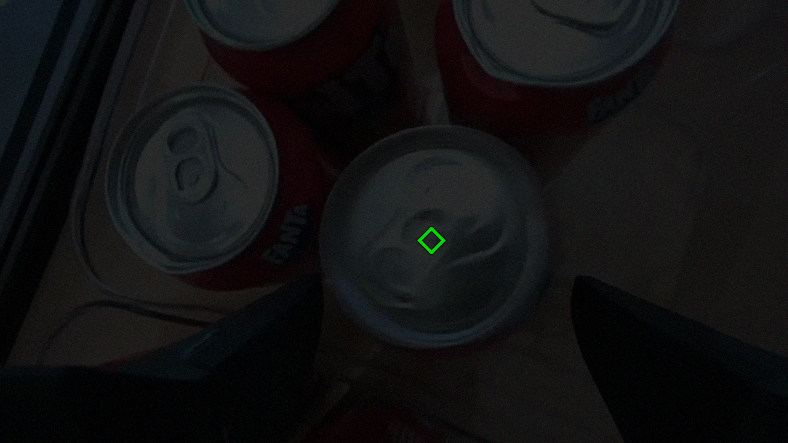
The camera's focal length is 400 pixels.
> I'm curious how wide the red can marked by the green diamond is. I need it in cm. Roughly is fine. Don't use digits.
Six centimetres
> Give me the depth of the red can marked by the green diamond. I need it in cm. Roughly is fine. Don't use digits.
Nine centimetres
